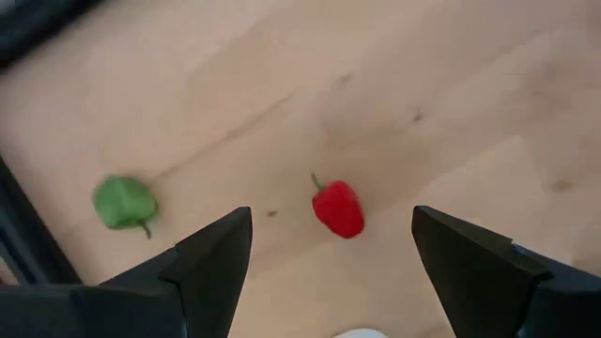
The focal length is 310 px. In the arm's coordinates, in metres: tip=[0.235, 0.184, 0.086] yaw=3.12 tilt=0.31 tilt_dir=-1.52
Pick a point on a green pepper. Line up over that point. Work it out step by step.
Green pepper: pixel (126, 206)
Spot straight below the gripper: (323, 199)
Offset right in the image ≈ -0.122 m
Offset up in the image ≈ -0.005 m
Image right, in the arm's axes = (cos(yaw), sin(yaw)) = (cos(3.12), sin(3.12)) = (-1.000, 0.022)
Image up, in the arm's axes = (-sin(yaw), cos(yaw)) = (-0.022, -1.000)
Move = offset right × image right + offset up × image up = -0.122 × (-1.000, 0.022) + (-0.005) × (-0.022, -1.000) = (0.122, 0.002) m
Goal = tip + move = (0.235, 0.184) + (0.122, 0.002) = (0.357, 0.186) m
Distance to move = √(0.122² + 0.002²) = 0.122 m
Lined up before the move (within 0.02 m)? 0.122 ≥ 0.02, so no
